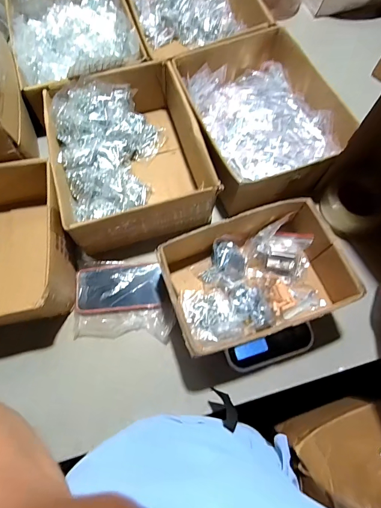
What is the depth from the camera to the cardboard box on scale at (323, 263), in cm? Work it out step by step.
Opposite edges: (172, 304), (339, 246)
Physical size across the line of sight ≈ 27.2 cm
Apparent size = sqrt((339 - 172)^2 + (304 - 246)^2) = 177 px
Focal length ≈ 330 px
Depth = focal length * physical size / apparent size = 330 * 27.2 / 177 = 50.7 cm
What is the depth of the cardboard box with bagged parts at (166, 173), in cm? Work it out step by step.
Opposite edges: (108, 72), (157, 244)
Physical size across the line of sight ≈ 33.9 cm
Apparent size = sqrt((157 - 108)^2 + (244 - 72)^2) = 179 px
Depth = focal length * physical size / apparent size = 330 * 33.9 / 179 = 62.5 cm
